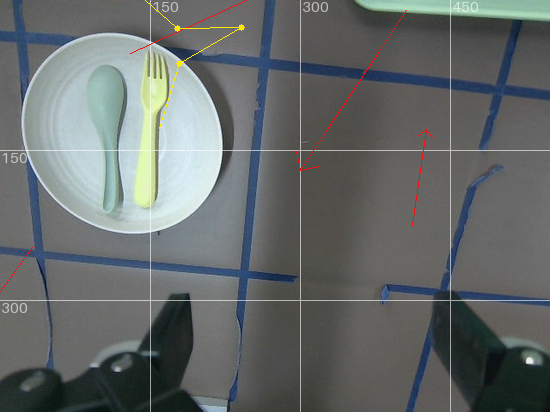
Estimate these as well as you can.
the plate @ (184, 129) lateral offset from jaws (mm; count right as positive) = -120
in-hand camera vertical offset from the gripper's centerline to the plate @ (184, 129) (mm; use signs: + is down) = -62
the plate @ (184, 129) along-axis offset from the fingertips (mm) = 277
